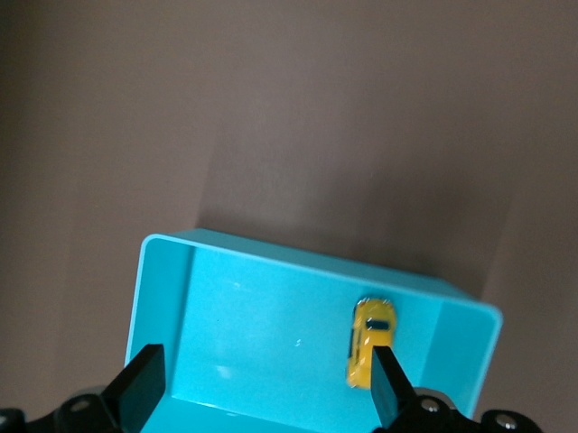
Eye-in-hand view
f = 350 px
1. How far away does point <476, 251> sit from the point where this was shot? A rough figure will do.
About 15 inches.
2. please estimate depth for point <6, 282>
A rough figure will do.
About 17 inches.
3. Give the 3D distance separating point <403, 106> and point <256, 17>. A rough figure will do.
About 7 inches.
4. How far does point <26, 342> lie from the point of view of this shot? A rough figure will do.
About 17 inches.
5. I'd like the distance from the camera to point <256, 17>. A rough figure will do.
About 15 inches.
6. the depth at point <202, 182>? A rough figure will do.
About 16 inches.
7. Quick one: depth of point <403, 106>? A rough figure will do.
About 15 inches.
8. Please report the distance between the lens and point <125, 268>. A rough figure will do.
About 16 inches.
